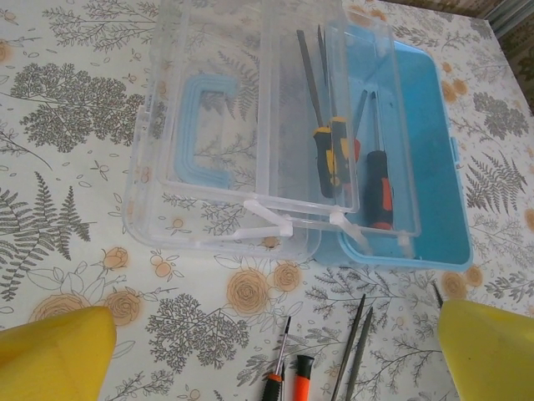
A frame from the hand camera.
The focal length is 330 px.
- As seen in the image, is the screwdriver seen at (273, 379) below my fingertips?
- yes
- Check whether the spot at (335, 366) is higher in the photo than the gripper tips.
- no
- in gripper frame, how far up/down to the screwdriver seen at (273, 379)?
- 183 mm down
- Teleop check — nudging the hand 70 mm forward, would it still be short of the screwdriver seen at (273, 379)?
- yes
